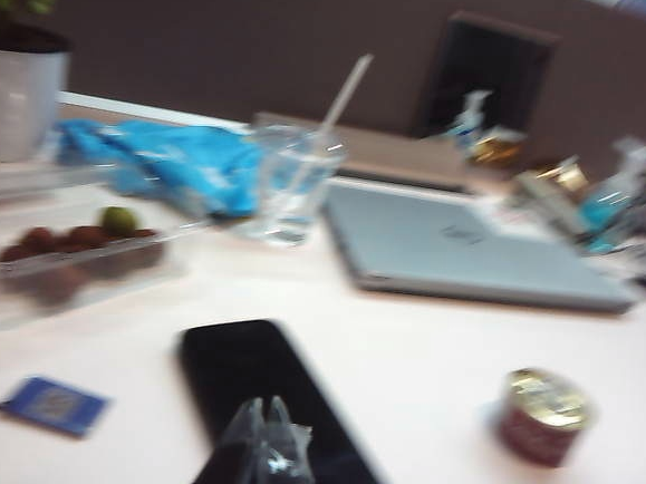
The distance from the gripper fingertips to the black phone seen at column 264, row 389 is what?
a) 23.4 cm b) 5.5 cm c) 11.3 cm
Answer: a) 23.4 cm
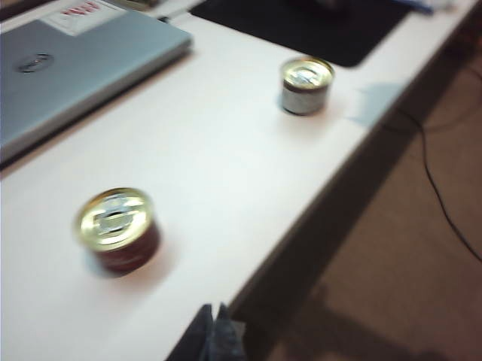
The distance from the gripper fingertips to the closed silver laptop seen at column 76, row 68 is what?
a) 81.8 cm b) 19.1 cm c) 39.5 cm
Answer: c) 39.5 cm
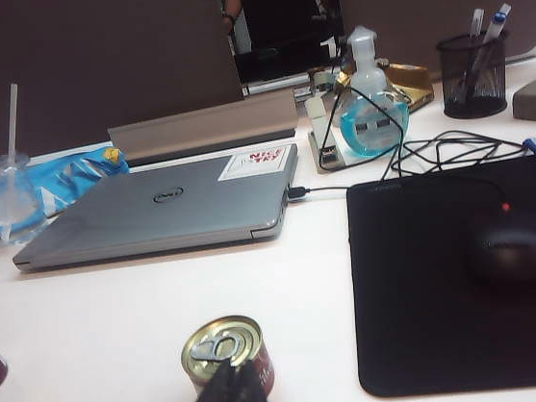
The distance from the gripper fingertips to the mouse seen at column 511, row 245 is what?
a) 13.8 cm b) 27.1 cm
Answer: b) 27.1 cm
